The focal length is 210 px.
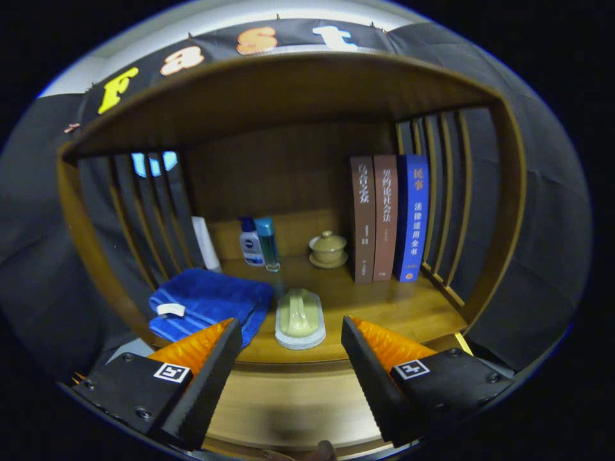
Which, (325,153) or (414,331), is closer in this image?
(414,331)

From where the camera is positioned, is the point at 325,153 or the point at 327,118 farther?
the point at 325,153

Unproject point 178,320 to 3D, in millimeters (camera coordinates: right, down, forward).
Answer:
(-197, 159, 250)

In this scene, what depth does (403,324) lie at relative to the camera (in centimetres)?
27.0

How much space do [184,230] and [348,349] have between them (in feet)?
1.477

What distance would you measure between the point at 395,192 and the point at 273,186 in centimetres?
27.9

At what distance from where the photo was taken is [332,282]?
40.9 cm

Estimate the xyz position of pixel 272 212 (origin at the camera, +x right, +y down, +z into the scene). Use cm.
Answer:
(-8.5, -5.0, 50.6)

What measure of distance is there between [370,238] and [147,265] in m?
0.400

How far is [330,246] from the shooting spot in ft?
1.442

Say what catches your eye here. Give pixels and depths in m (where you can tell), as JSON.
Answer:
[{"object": "saucer", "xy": [328, 266], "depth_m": 0.451}, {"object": "folded blue towel", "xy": [210, 301], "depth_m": 0.283}, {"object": "cabinet", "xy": [287, 400]}, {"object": "pale green scrubbing brush", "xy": [298, 318], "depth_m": 0.260}, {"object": "white tube", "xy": [205, 244], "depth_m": 0.445}, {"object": "wooden countertop", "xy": [389, 307], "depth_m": 0.314}]

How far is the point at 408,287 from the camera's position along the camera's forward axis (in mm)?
355

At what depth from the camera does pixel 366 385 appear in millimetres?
72

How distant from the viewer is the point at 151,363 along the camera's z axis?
0.172 feet

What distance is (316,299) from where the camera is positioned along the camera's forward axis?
323 mm

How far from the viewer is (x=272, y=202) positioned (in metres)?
0.495

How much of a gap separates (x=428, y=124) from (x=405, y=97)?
0.397ft

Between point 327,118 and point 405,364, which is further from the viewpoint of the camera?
point 327,118
